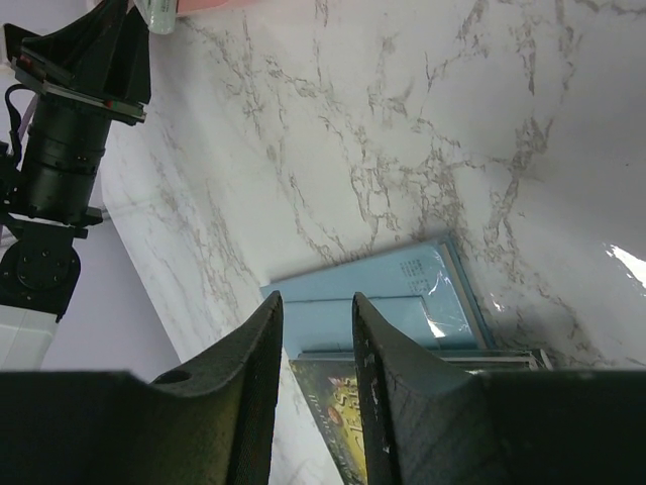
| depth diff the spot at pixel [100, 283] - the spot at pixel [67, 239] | 58.1 cm |
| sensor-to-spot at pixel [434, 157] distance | 19.2 cm |
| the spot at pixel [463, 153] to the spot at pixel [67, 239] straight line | 32.6 cm |
